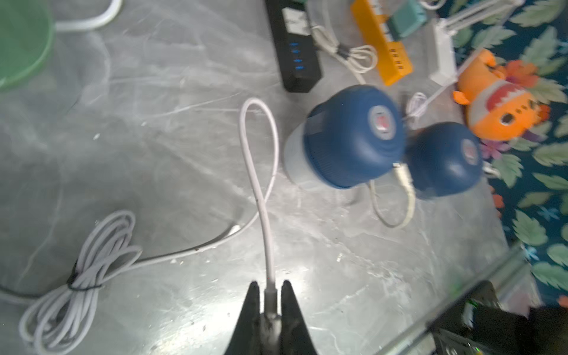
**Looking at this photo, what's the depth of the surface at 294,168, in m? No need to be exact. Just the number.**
0.24

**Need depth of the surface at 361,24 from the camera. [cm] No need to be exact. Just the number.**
37

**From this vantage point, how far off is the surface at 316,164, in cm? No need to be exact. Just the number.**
20

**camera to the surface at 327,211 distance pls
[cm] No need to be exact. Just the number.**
27

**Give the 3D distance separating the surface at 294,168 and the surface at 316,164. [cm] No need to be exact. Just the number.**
4

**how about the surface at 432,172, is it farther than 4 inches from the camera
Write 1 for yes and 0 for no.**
1

